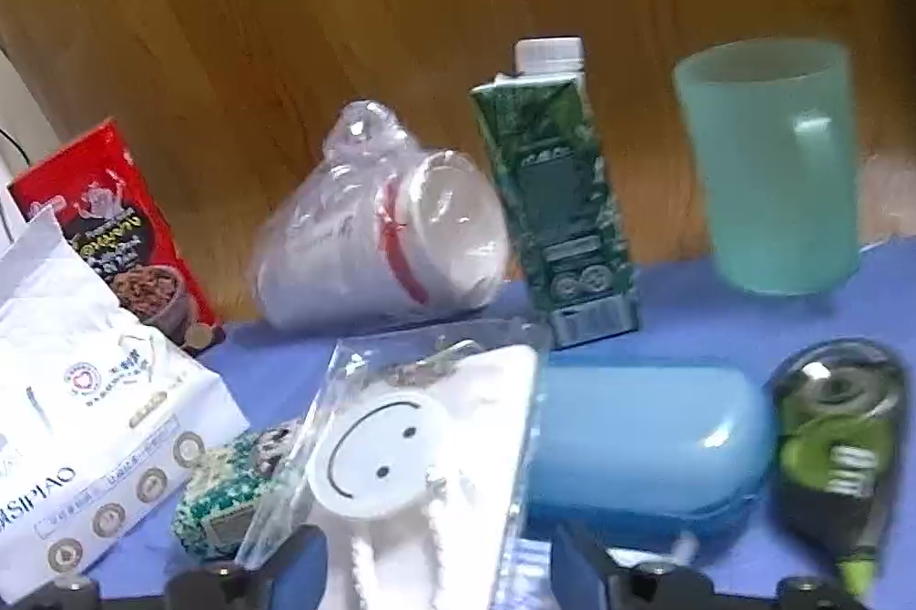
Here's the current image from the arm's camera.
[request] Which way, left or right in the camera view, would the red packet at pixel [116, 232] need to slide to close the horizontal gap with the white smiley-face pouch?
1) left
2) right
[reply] 2)
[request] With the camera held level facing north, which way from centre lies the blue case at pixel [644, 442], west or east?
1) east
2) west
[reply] 1)
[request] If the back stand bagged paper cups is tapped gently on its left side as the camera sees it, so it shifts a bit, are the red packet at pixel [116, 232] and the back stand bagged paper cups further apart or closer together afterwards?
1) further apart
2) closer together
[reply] 1)
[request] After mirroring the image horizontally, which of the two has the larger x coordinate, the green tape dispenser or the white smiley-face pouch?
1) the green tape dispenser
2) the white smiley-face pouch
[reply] 2)
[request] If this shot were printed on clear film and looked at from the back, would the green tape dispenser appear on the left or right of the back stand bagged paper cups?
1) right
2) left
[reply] 2)
